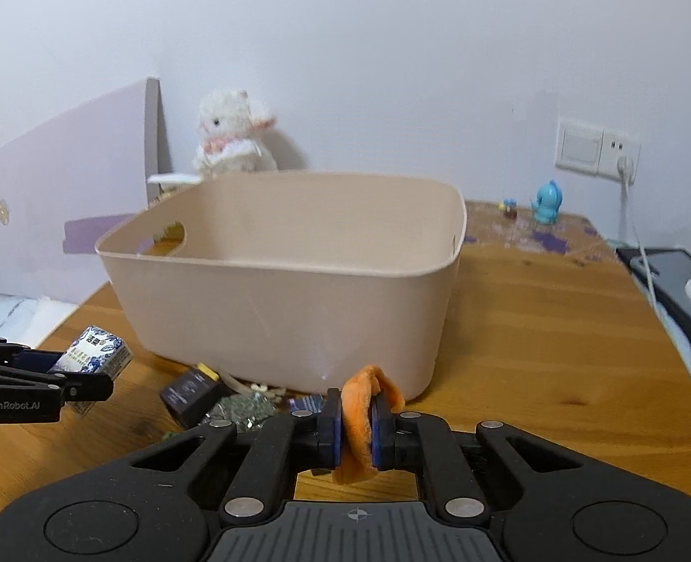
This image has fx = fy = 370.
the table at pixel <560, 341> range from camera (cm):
32
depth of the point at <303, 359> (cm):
25
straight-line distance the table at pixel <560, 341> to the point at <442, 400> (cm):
15
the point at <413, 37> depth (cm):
54
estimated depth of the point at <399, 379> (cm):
24
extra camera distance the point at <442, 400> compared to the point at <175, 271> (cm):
4
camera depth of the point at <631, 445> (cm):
20
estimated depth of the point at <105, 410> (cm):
27
